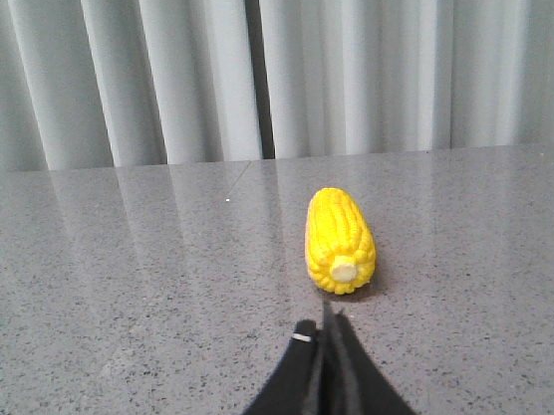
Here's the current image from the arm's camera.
Input: Operator question: is the corn to the gripper's left in this view?
A: Yes
B: No
Output: B: No
Input: Would moving the gripper 40 cm in its pointing direction leave it still before the corn?
A: Yes
B: No
Output: B: No
